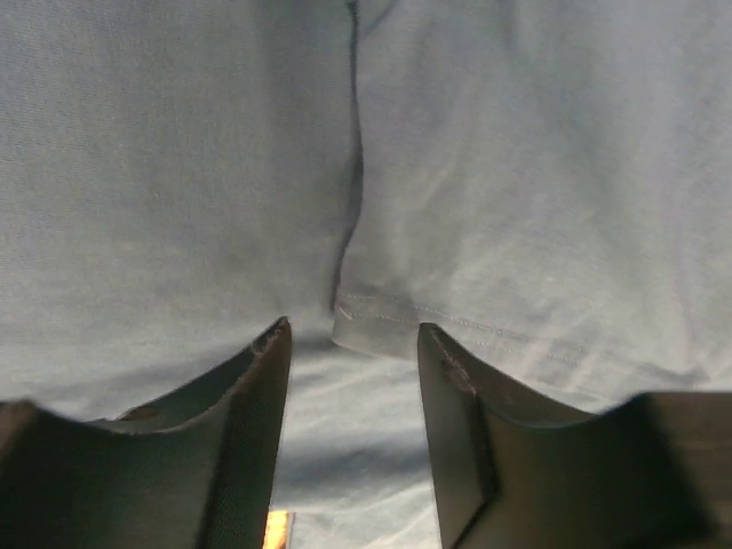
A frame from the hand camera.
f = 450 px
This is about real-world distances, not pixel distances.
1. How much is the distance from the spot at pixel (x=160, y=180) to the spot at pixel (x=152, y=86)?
~24 mm.
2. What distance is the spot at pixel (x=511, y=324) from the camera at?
~178 mm.
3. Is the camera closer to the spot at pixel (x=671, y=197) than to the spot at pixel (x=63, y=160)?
No.
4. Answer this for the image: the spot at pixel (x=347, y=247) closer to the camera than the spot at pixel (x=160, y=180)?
No.
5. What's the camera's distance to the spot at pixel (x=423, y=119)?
~124 mm.
